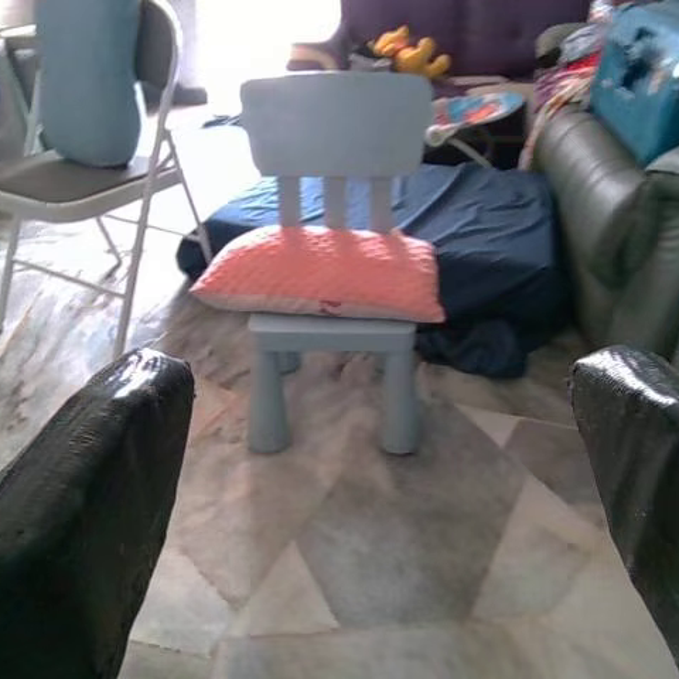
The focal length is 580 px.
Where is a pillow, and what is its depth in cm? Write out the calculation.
Location: (282, 269)
Edges: (211, 264), (437, 278)
Size in the image = √((437 − 211)² + (278 − 264)²) = 226 px
Real size ≈ 40.6 cm
Distance from the camera = focal length × real size / size in the image = 580 × 40.6 / 226 = 104.2 cm
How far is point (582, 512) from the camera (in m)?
1.006
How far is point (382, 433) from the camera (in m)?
1.120
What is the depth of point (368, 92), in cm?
104.9
